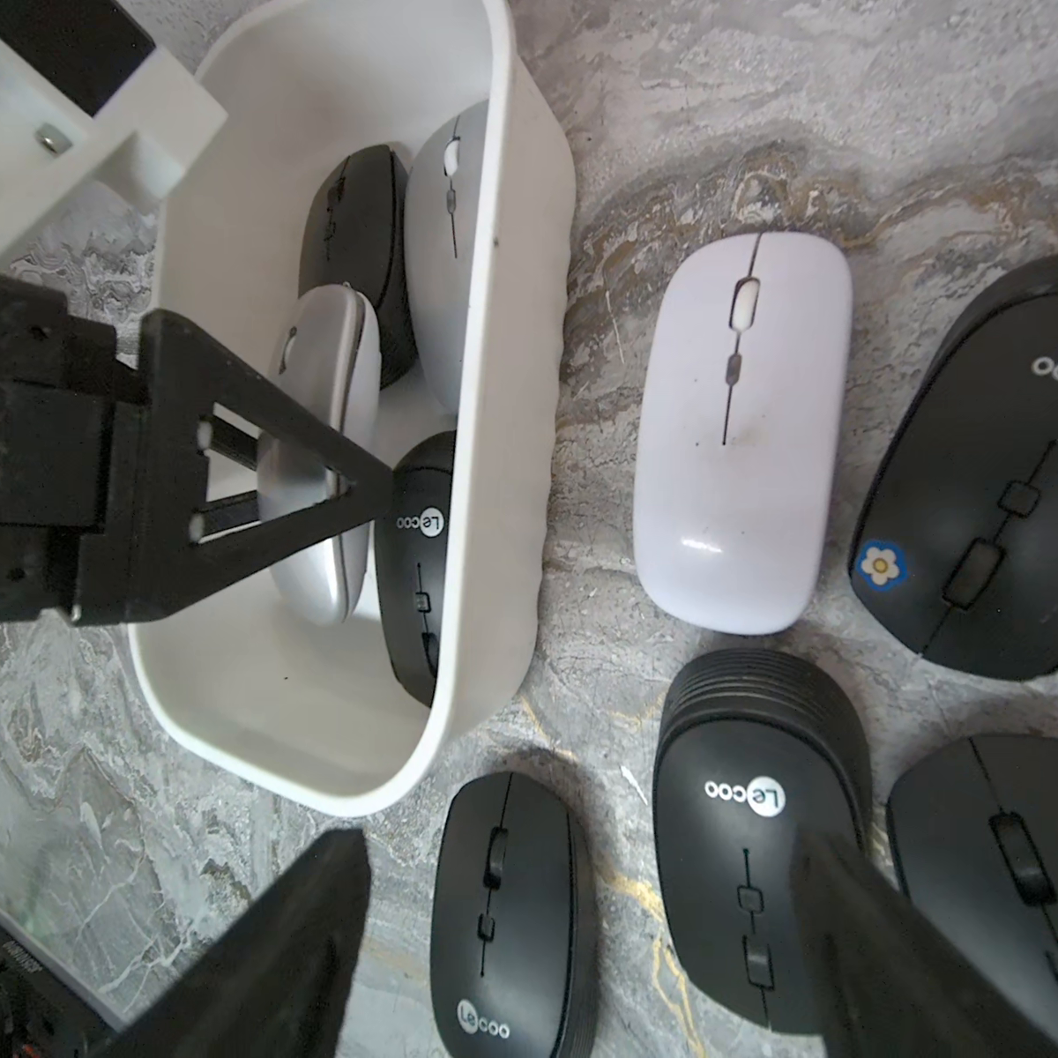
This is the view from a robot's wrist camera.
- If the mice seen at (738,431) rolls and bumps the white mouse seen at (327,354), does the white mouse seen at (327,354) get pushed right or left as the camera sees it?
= left
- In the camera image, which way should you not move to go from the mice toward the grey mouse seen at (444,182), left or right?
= right
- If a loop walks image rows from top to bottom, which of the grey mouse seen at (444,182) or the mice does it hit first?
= the grey mouse
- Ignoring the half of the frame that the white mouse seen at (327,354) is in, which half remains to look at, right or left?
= right
